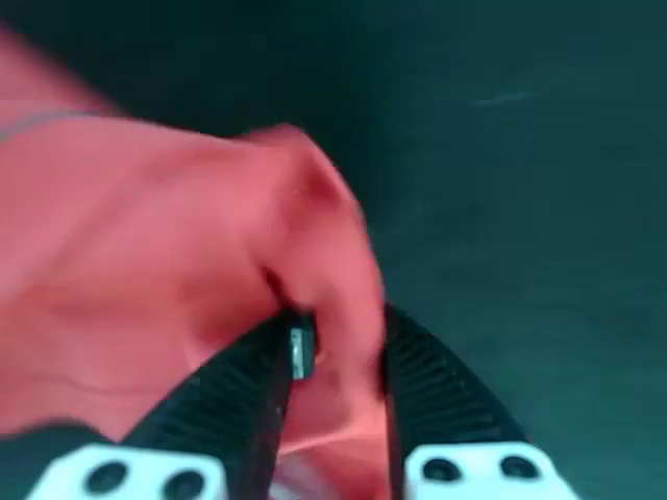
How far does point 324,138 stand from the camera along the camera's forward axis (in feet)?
0.47

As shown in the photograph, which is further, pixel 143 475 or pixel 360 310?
pixel 360 310

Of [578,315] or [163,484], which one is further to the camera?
[578,315]

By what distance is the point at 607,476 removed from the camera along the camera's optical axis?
17.2 centimetres

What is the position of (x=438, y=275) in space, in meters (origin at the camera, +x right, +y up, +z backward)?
(0.031, -0.008, -0.152)

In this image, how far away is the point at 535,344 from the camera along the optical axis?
0.16 meters

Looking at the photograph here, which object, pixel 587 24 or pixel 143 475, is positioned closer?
pixel 143 475

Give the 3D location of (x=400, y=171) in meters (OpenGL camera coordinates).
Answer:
(0.017, 0.024, -0.143)

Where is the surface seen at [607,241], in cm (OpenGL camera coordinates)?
(8.2, 0.3, -14.8)

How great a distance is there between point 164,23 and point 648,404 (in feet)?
0.66

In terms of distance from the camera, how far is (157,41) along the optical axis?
141 mm

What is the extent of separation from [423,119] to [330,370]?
0.08m

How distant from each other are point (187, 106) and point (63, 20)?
4.4cm

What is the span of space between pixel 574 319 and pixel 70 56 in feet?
0.59

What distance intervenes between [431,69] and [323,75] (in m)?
0.03

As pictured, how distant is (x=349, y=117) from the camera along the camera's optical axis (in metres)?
0.14

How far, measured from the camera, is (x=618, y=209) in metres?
0.14

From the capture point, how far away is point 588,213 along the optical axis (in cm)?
14.5

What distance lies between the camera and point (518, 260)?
15.0cm

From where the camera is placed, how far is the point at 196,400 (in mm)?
95

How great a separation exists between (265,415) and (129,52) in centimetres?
11.5
